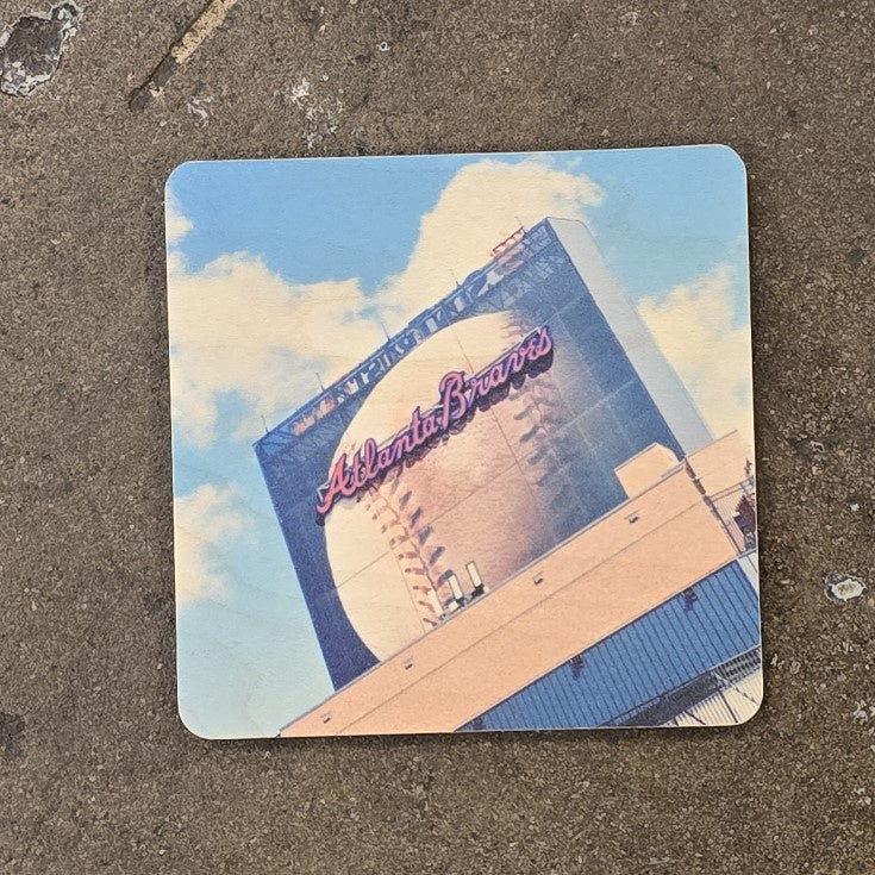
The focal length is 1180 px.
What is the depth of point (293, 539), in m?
0.20
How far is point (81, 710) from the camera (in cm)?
20.3
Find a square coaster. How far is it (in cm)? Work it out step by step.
Position in the image: (462, 441)
Opposite edges: (176, 455), (752, 431)
Size in pixels = sqrt((752 - 176)^2 + (455 - 431)^2) = 576 px
Actual size: about 9.8 cm
Depth = focal length * actual size / size in pixels = 1180 * 9.8 / 576 = 20.1 cm
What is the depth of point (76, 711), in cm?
20.3
